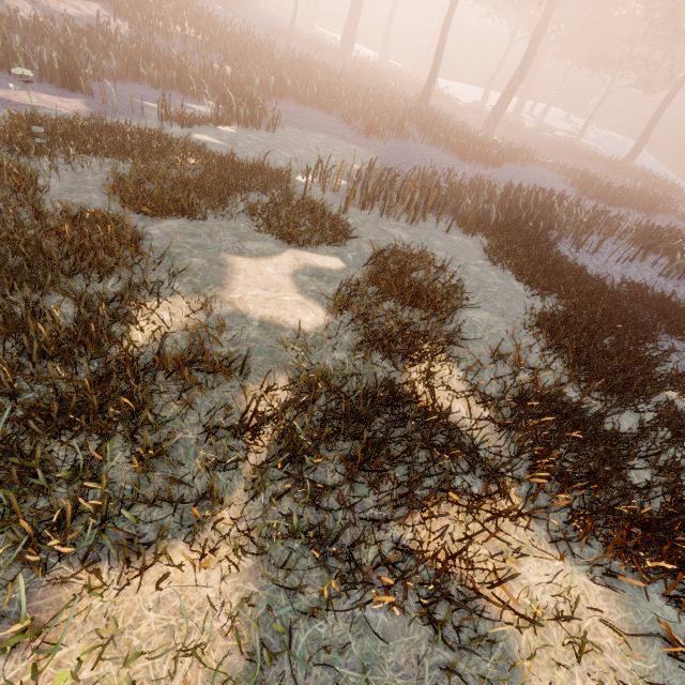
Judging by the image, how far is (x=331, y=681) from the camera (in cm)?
259

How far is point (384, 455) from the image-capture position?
3.85 meters

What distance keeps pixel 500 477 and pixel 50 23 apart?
24.9 meters

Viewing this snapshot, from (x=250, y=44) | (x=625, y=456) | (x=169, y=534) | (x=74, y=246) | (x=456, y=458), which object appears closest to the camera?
(x=169, y=534)

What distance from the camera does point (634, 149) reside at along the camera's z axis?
147ft

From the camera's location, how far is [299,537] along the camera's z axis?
10.4 ft

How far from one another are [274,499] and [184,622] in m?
1.08

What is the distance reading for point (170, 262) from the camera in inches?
241

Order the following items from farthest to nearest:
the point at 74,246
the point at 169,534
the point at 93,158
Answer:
the point at 93,158
the point at 74,246
the point at 169,534

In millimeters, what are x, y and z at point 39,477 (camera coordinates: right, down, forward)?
(-2635, 1176, 2975)

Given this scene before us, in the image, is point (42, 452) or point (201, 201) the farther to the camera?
point (201, 201)

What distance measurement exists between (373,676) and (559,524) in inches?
109

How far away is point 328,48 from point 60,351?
1741 inches

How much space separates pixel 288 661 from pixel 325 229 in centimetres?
760

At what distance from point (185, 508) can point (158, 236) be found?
5461mm

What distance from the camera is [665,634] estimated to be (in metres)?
3.43

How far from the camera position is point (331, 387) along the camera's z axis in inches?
181

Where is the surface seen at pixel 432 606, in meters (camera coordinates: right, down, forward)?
(0.83, 2.41, 3.12)

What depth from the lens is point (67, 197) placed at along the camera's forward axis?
7.09m

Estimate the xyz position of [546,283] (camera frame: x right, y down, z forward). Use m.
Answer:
(5.58, -1.62, 9.37)

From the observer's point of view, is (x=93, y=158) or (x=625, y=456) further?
(x=93, y=158)

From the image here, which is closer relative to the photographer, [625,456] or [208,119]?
[625,456]

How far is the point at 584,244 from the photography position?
14.5 m
